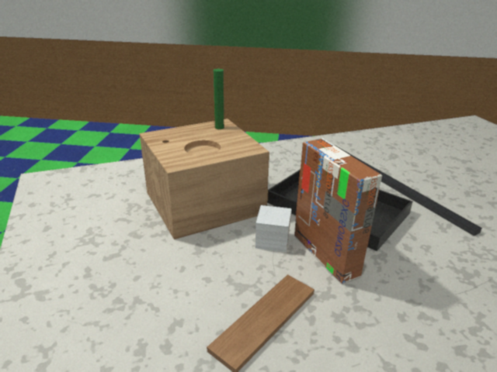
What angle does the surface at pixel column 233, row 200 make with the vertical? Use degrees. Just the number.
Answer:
0
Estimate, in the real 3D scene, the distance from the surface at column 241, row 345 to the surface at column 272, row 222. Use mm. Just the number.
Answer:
106
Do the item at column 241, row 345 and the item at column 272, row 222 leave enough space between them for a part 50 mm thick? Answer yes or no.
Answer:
no
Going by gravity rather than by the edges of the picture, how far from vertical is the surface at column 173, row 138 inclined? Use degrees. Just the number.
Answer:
90
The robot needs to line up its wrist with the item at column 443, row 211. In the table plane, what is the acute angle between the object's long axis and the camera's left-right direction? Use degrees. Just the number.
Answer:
60
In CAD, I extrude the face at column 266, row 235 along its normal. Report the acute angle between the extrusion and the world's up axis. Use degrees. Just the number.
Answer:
90
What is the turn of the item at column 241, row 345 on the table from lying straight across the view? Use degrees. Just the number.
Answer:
50
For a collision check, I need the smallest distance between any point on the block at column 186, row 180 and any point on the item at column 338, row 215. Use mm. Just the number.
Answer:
41
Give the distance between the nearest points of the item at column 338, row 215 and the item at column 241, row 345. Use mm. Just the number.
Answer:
24
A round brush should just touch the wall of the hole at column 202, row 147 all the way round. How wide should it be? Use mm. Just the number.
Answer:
32
